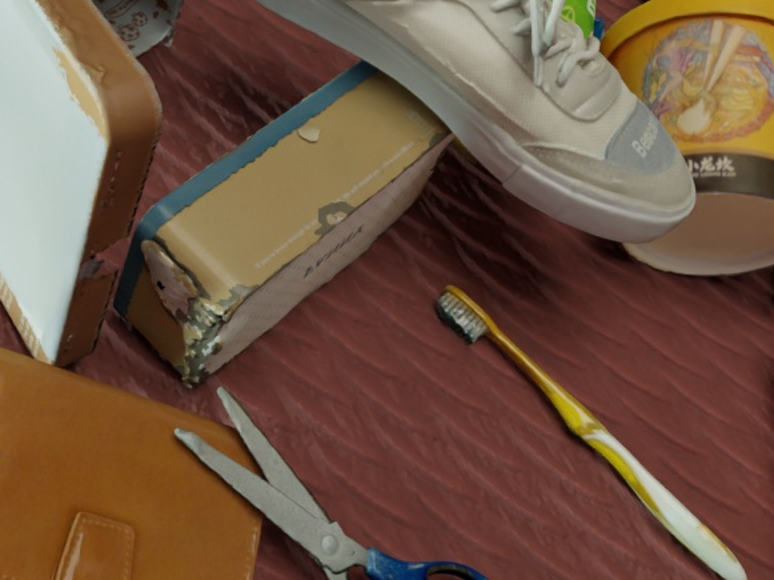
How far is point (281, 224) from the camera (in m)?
0.527
